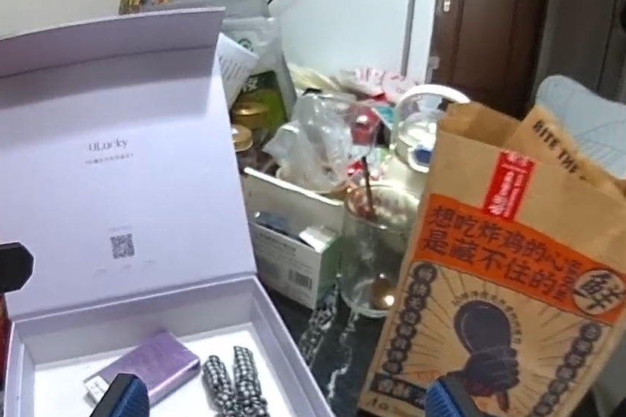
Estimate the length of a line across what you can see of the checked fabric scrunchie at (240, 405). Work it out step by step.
Physical size ≈ 3.6 cm
Opposite edges: (216, 410), (263, 396)
Size in pixels = √((263 - 216)² + (410 - 396)²) = 49 px
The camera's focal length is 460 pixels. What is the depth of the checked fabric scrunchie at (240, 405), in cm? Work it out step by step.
Depth = focal length · physical size / size in pixels = 460 · 3.6 / 49 = 33.8 cm
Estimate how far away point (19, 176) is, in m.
0.347
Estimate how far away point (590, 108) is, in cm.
64.0
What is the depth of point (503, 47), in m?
3.223
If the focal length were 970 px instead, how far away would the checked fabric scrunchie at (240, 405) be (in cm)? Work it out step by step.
Depth = focal length · physical size / size in pixels = 970 · 3.6 / 49 = 71.3 cm
